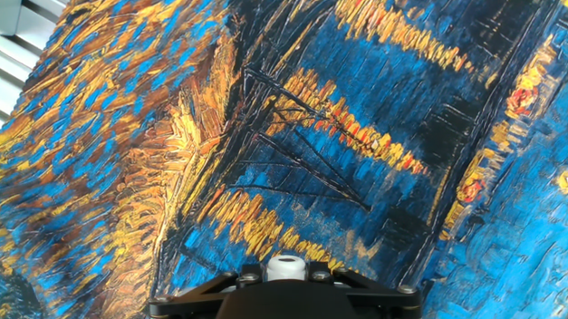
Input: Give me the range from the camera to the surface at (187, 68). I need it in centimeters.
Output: 40.0
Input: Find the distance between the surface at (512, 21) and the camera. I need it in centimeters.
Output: 36.4
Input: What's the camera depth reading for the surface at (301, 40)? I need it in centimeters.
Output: 38.7
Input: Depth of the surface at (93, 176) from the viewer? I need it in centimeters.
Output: 41.4
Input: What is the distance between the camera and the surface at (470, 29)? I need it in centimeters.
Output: 36.7
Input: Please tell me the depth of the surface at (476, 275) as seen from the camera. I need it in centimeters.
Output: 37.8
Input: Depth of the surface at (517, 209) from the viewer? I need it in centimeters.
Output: 37.1
